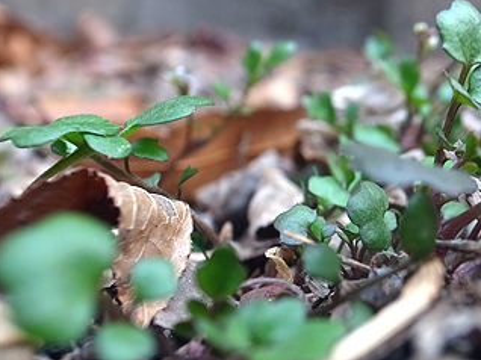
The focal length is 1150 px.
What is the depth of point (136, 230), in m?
0.202
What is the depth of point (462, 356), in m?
0.161
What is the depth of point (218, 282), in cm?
17.5
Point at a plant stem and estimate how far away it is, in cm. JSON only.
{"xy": [451, 118], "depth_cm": 21.1}
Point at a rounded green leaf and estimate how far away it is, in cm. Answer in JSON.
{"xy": [165, 112], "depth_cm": 20.2}
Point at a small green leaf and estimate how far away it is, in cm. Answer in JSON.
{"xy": [406, 170], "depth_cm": 16.8}
